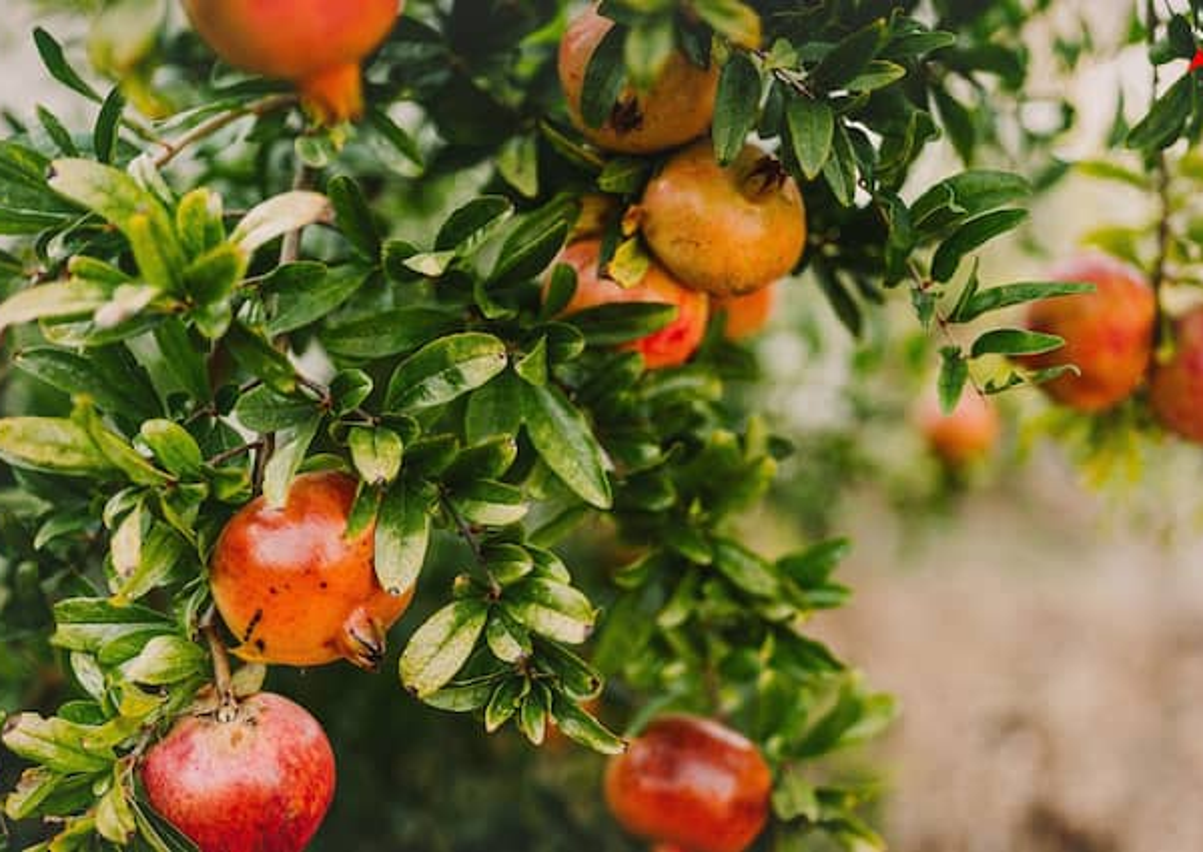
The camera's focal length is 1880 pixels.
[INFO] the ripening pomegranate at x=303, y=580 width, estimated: 7.3 cm
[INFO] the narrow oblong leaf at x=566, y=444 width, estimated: 2.2 cm
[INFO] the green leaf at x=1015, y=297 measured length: 5.8 cm
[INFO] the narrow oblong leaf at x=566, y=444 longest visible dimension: 6.0 cm
